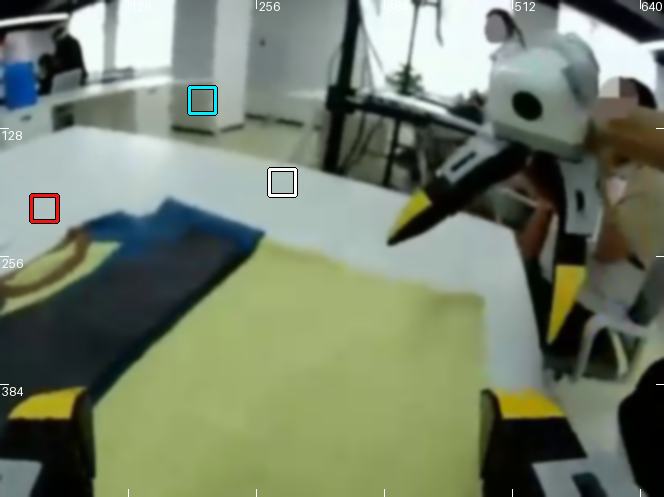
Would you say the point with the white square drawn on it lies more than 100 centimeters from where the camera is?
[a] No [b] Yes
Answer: a
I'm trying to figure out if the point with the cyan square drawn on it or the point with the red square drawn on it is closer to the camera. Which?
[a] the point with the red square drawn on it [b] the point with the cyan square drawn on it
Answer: a
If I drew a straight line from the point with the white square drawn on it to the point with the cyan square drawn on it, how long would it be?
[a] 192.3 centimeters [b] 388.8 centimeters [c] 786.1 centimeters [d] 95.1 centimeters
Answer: b
